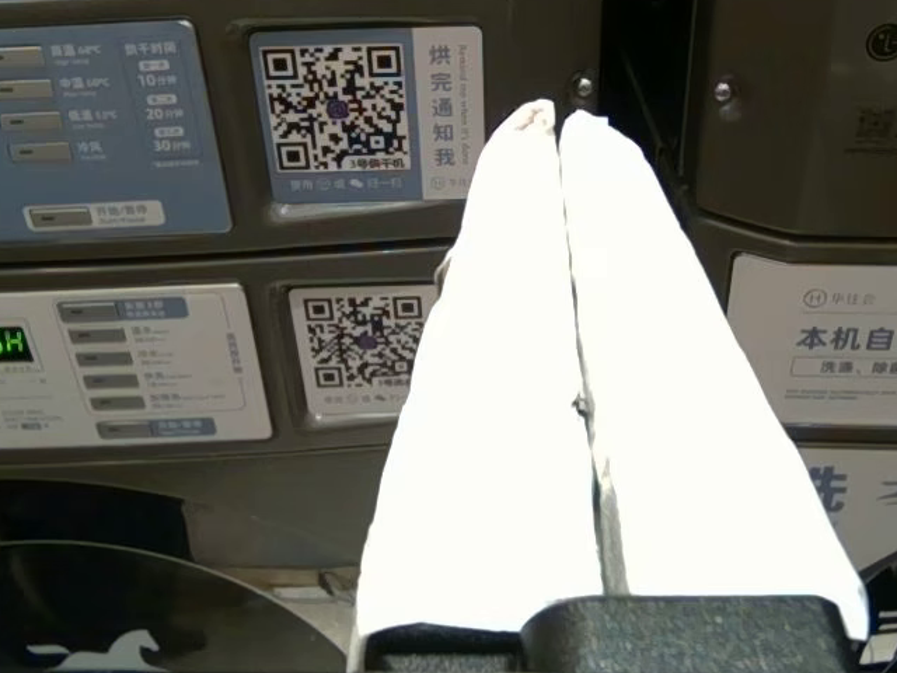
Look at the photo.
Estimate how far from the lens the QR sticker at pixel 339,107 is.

~0.413m

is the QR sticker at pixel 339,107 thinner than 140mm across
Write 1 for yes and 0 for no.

1

